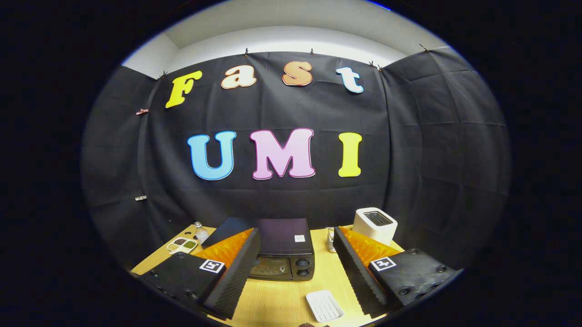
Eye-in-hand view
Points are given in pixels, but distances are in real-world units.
How far off is the point at 362,262 from the point at 395,118? About 1228 mm
How far off is the point at 238,96 from the point at 173,131? About 537 mm
How far off is the point at 353,250 from the point at 355,92? About 1171 mm
The point at 395,118: less than 530 mm from camera? No
Of the two, the point at 362,262 and the point at 355,92, which is closest to the camera? The point at 362,262
between the point at 173,131 and the point at 353,250 which is further from camera The point at 173,131
